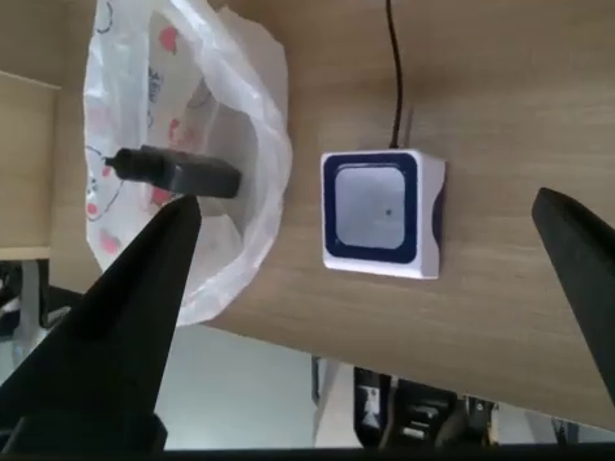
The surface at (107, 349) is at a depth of eight centimetres.
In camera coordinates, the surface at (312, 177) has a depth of forty-five centimetres.
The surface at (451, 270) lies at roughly thirty-seven centimetres from the camera.
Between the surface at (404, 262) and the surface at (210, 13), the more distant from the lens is the surface at (210, 13).
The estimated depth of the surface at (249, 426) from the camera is one hundred forty-seven centimetres.
